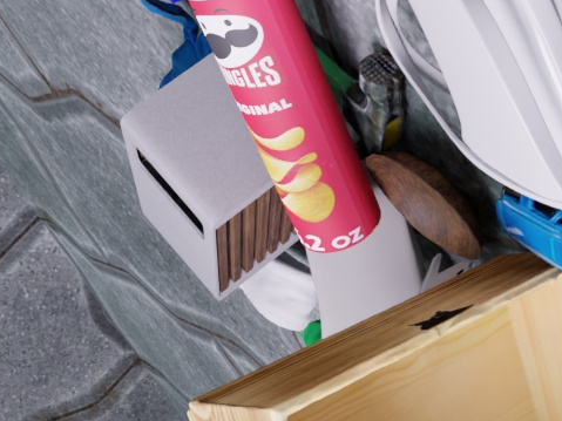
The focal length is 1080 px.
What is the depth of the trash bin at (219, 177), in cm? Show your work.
Edges: (155, 91), (244, 281)
True size ≈ 18.7 cm
Apparent size = √((244 - 155)² + (281 - 91)²) = 210 px
Depth = focal length · true size / apparent size = 1080 · 18.7 / 210 = 96.2 cm
